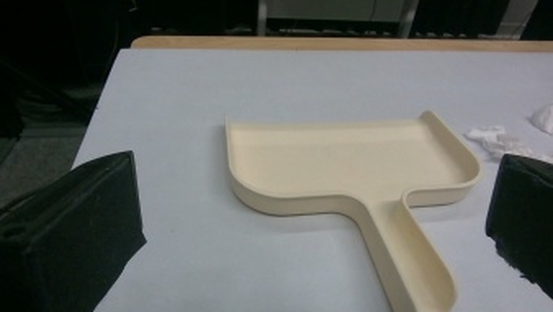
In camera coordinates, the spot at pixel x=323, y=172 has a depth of 25.0 cm.
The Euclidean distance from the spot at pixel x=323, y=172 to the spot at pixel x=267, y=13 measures 164.1 cm.
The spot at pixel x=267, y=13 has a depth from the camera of 172.8 cm.
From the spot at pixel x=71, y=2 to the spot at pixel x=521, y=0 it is 263.2 cm.
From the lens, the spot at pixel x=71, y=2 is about 124.0 cm away.
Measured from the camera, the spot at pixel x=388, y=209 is 22.6 cm away.
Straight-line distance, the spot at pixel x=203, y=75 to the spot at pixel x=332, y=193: 20.8 cm.
